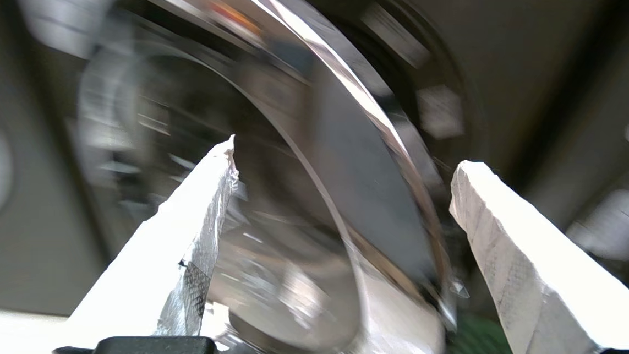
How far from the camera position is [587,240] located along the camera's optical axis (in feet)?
1.684

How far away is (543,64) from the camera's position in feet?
1.344

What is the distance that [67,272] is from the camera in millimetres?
760

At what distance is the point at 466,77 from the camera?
42.7 centimetres

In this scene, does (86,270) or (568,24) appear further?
(86,270)

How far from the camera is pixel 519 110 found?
446 mm

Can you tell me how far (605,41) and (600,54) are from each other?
0.047ft

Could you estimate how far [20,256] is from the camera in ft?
2.393

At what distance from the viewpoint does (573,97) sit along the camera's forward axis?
435 mm

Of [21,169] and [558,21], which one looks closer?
[558,21]

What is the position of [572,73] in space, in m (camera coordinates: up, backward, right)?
(0.119, -0.416, 0.297)

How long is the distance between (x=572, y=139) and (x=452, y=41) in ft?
0.719

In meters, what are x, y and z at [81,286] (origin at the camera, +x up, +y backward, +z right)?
(-0.242, -0.782, -0.516)

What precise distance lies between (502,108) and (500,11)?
0.116 m

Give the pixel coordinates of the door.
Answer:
(377,162)

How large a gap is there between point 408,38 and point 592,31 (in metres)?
0.194

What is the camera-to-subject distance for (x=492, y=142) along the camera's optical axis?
47.5 centimetres
